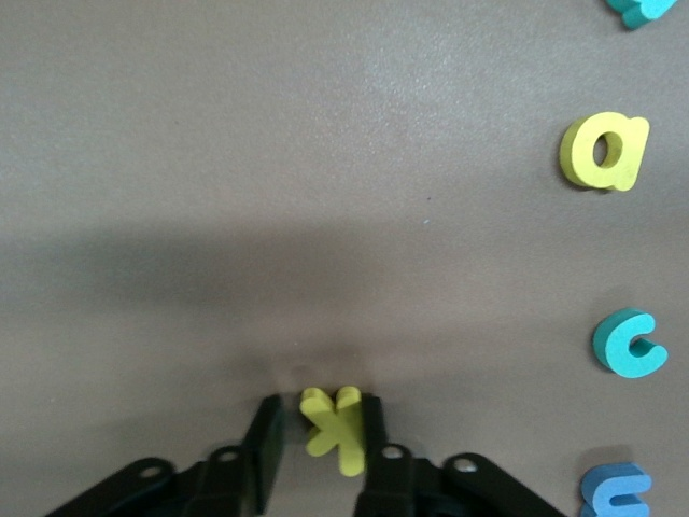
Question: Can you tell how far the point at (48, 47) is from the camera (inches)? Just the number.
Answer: 5.0

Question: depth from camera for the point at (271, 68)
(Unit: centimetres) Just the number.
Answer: 13.2

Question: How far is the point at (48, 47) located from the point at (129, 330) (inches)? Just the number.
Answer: 3.7

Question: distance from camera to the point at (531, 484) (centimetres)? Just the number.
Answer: 16.9

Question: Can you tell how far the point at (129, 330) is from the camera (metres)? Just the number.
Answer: 0.146

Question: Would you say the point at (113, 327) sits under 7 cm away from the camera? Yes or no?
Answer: no

